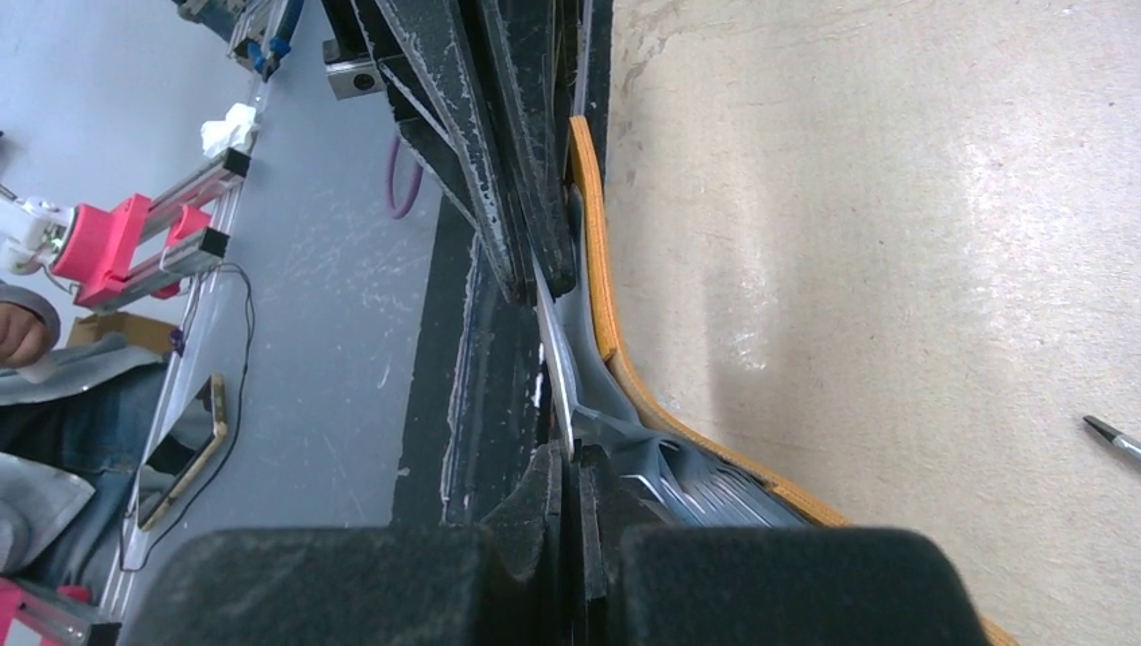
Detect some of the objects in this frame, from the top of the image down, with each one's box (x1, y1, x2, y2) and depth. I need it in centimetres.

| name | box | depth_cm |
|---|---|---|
| white crumpled tissue | [200, 102, 257, 157] | 72.2 |
| smartphone | [136, 373, 227, 530] | 56.4 |

